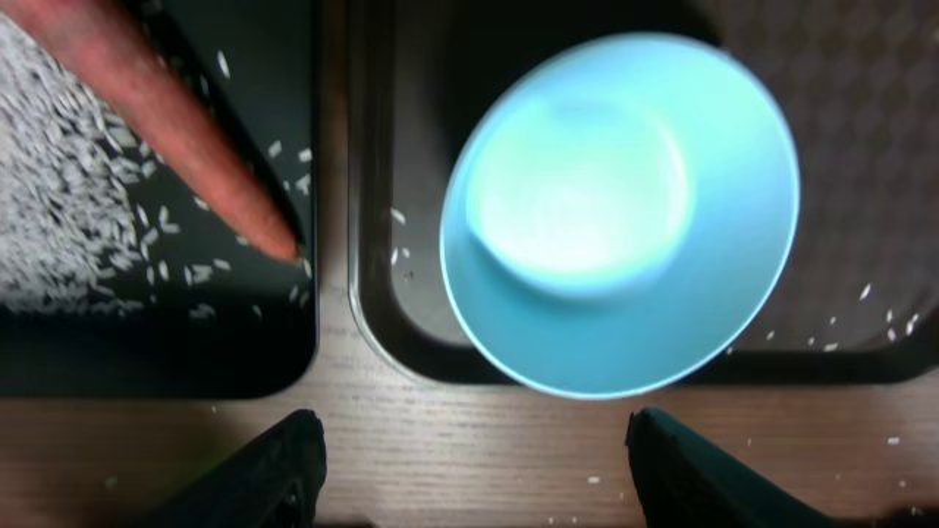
Suppose you drive the end effector forward by 0.04 m. Would you still come up short of the pale-blue bowl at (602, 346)? Answer yes or no. -> Yes.
How should I move — left/right, up/down — so the gripper aims at the black tray at (842, 60) in metres? Roughly is fine. -> To face the black tray at (842, 60) head-on, the hand should translate 0.15 m to the right and 0.06 m up.
to get to the carrot, which way does the gripper go and how far on each axis
(in metres) Roughly is fine. -> Relative to the gripper's fingertips, the carrot is positioned 0.11 m to the left, 0.07 m up and 0.08 m forward.
how far sideways is the pale-blue bowl from the tool tip
(in metres) Roughly is fine. -> Compared with the fingertips, the pale-blue bowl sits off to the side by 0.05 m to the right.
With 0.09 m more along my pointing direction, would I still be short of the black tray at (842, 60)? Answer yes or no. -> Yes.
